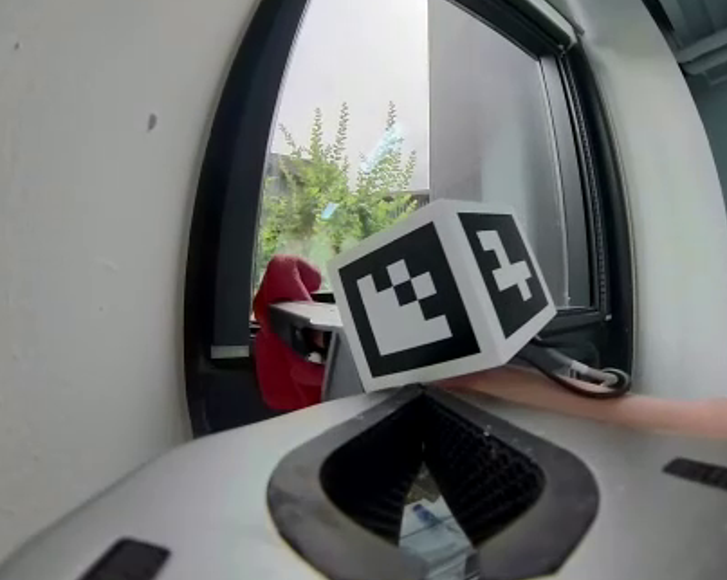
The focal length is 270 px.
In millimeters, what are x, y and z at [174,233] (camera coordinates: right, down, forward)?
(-122, -32, 161)

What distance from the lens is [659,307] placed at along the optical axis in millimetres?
382

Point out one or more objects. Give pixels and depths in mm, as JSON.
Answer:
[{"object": "cloth", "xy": [271, 371], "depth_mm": 220}]

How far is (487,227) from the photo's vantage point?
101mm

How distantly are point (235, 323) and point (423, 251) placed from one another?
191 millimetres

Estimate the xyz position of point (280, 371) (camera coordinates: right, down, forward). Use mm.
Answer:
(-66, 65, 217)

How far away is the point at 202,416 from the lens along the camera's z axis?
0.227 meters

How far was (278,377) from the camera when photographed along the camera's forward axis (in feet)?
0.717

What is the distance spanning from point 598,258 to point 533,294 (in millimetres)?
571

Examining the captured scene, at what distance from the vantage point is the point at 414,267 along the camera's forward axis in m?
0.099

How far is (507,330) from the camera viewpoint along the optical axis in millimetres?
89

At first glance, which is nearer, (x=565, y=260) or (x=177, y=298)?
(x=177, y=298)

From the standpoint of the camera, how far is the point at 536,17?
1.277 feet

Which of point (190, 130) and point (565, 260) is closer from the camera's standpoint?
point (190, 130)

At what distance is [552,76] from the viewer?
0.491 metres

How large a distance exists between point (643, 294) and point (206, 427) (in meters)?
0.780

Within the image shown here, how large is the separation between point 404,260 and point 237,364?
0.669ft

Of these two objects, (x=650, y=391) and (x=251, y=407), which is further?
(x=650, y=391)
